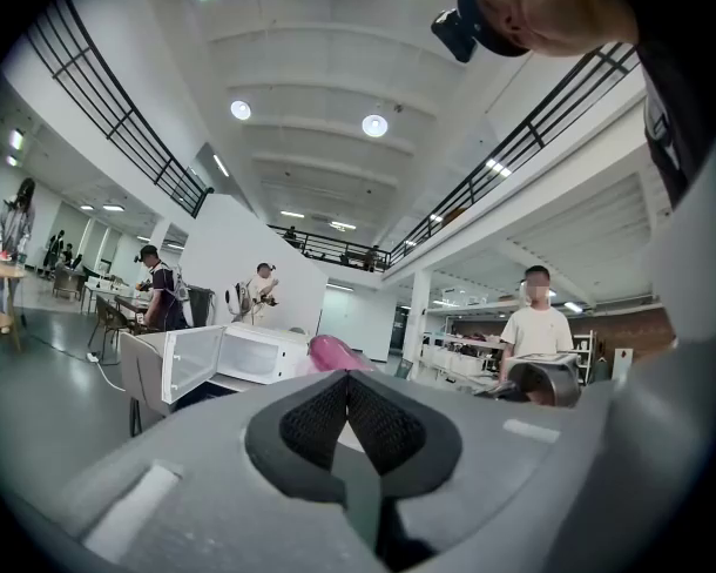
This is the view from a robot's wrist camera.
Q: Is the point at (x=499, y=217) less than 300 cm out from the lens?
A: Yes
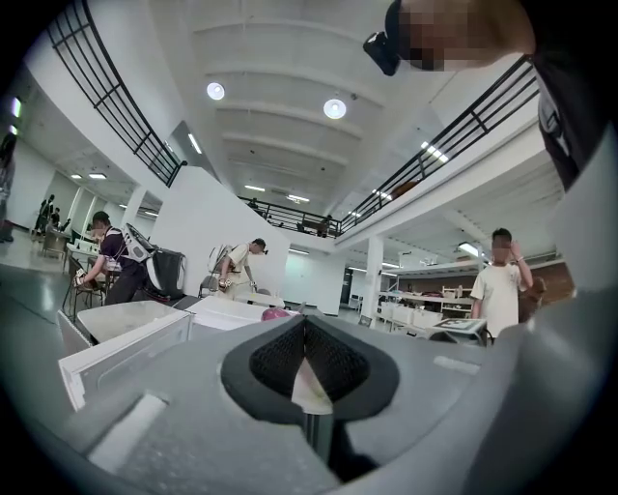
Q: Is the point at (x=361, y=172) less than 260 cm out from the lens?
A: No
